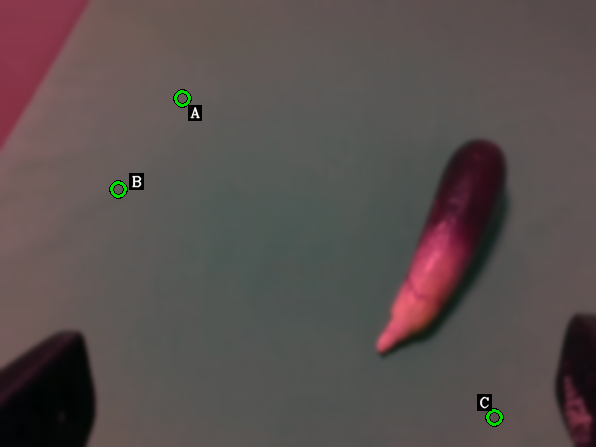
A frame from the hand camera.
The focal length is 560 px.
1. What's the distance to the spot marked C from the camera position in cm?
About 33.4 centimetres.
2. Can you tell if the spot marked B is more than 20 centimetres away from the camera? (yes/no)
Yes.
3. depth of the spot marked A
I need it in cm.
About 44.7 centimetres.
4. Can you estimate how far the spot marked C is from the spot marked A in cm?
About 31.8 centimetres.
